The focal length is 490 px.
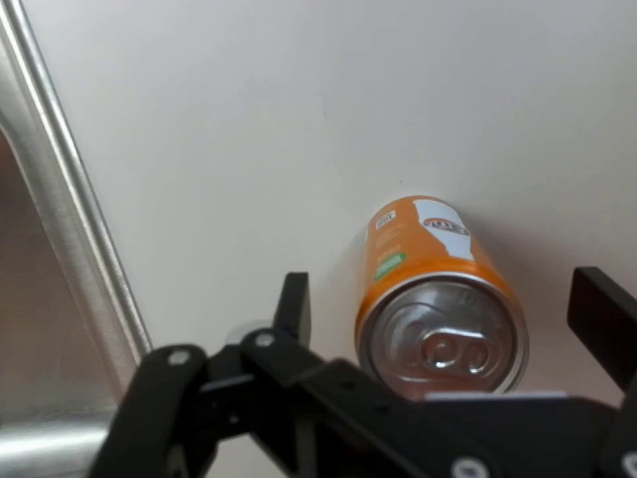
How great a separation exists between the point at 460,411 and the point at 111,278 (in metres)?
0.220

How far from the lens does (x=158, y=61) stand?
23.4cm

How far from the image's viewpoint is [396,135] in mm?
232

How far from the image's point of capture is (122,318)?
0.886 ft

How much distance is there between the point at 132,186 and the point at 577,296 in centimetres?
20.9

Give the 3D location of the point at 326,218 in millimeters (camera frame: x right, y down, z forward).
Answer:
(4, -11, 247)

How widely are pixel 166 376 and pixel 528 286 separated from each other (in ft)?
0.660

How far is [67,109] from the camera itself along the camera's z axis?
24.4 centimetres

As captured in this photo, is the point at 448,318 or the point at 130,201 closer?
the point at 448,318

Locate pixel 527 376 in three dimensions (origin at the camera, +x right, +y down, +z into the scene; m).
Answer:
(0.116, 0.076, 0.263)

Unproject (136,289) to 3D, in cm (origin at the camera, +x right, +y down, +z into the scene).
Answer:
(-9.8, 2.7, 26.9)

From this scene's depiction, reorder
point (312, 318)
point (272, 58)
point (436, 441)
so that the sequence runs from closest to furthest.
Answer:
point (436, 441) → point (272, 58) → point (312, 318)

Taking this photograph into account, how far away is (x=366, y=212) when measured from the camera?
0.802ft

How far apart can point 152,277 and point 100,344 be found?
50 mm

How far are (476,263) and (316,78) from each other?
12.4cm

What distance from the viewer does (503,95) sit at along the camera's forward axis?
0.725 feet

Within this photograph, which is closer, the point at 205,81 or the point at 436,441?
the point at 436,441

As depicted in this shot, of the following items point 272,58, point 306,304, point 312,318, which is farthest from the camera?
point 312,318

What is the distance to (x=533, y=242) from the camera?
0.788 feet

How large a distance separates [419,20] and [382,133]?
5.2 cm

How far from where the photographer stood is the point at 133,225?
259 mm

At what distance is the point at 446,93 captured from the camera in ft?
0.733

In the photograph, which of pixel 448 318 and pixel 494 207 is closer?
pixel 448 318
